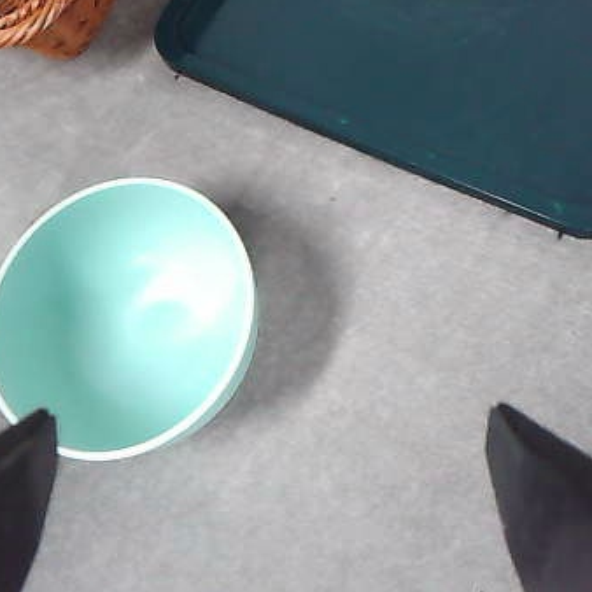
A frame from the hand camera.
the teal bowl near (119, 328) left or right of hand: Left.
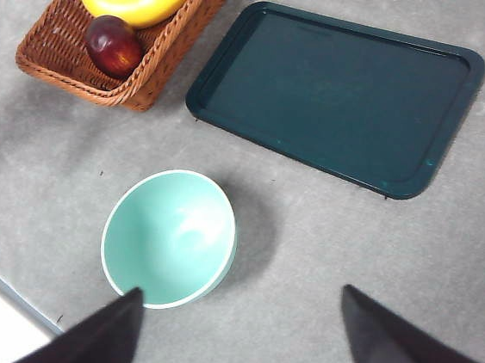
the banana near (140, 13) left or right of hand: Left.
